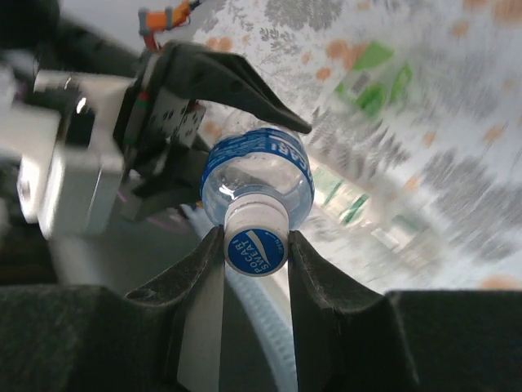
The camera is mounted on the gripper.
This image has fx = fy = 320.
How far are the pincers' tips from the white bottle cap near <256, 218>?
Approximately 1.8 cm
